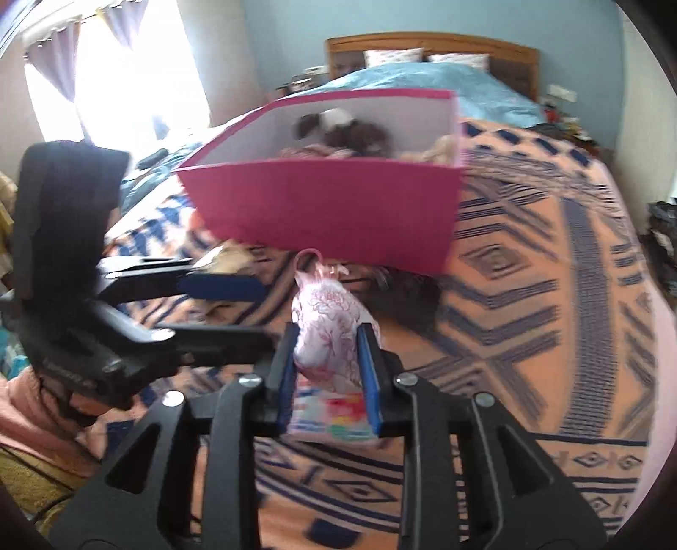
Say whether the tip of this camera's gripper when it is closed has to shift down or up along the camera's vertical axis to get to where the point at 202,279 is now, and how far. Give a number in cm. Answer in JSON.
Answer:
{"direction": "up", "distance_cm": 2.8}

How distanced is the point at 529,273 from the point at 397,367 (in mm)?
192

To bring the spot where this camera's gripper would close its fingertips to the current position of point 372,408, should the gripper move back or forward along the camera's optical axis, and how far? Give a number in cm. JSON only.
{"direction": "back", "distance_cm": 5.6}

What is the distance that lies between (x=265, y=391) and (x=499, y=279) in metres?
0.211

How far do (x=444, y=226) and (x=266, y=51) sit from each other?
9.885ft

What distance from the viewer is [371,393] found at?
0.077 meters

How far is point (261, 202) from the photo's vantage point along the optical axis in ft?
0.743

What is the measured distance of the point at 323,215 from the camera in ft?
0.692

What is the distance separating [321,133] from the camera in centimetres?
35.8

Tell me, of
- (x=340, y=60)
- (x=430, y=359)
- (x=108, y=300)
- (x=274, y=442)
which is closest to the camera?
(x=108, y=300)

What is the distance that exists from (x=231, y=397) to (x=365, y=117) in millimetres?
389

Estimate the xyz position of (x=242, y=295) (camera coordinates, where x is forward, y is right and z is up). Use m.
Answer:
(0.167, -0.058, -0.020)

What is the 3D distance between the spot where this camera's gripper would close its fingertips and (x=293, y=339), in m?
0.029

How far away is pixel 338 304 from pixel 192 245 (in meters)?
0.268

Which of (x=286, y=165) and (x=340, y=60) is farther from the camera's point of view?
(x=340, y=60)

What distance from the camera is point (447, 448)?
4.8 centimetres

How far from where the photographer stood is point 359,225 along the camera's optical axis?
0.667 feet

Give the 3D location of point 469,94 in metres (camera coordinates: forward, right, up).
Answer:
(1.046, 0.776, 0.940)

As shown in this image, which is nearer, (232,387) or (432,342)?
(232,387)

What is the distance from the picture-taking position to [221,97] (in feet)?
6.645

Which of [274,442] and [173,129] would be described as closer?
[274,442]

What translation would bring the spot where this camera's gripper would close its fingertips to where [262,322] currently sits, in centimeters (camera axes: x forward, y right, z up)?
(8.9, -5.8, -1.2)

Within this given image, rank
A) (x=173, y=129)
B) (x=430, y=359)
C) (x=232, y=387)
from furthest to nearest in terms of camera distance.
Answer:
(x=173, y=129), (x=430, y=359), (x=232, y=387)

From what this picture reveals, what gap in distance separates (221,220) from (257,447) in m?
0.236

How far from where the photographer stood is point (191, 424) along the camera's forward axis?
0.203 ft

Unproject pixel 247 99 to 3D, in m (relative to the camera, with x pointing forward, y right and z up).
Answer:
(2.277, -0.865, 1.784)

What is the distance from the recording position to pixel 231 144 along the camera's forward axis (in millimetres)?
318
